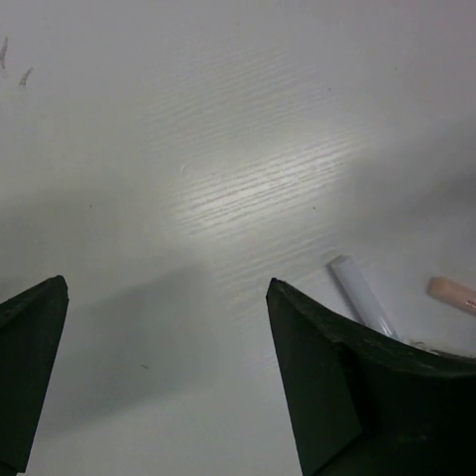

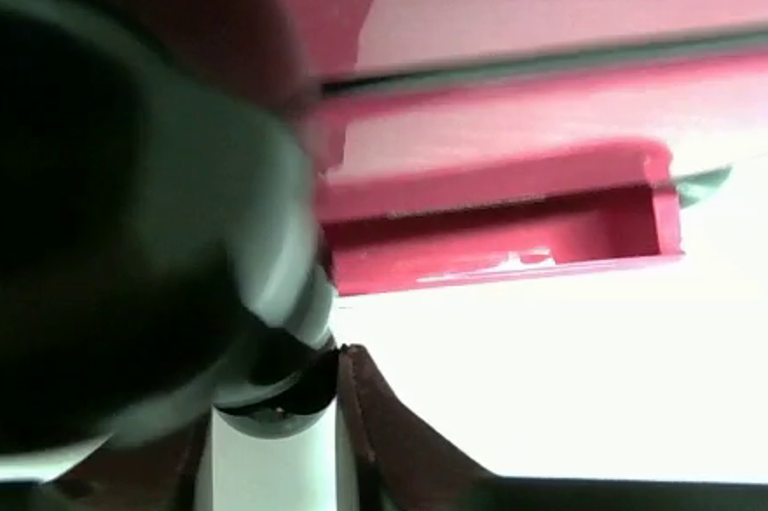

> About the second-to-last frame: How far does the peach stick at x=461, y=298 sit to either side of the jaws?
18.7 cm right
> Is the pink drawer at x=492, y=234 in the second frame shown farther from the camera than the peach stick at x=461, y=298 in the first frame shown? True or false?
False
